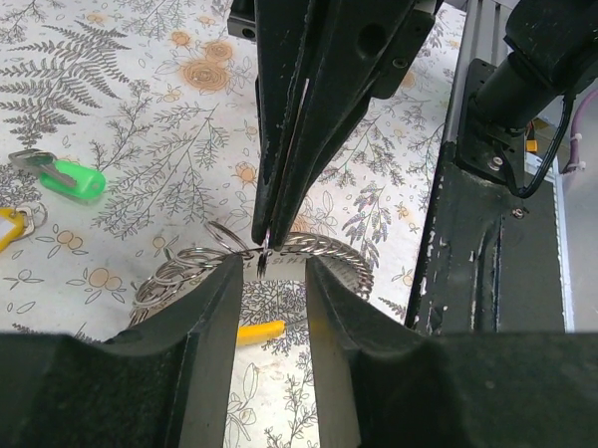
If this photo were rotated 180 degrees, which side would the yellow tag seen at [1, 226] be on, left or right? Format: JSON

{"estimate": "right"}

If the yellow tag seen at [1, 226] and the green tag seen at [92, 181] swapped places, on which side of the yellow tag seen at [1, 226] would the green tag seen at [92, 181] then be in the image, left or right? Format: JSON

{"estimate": "left"}

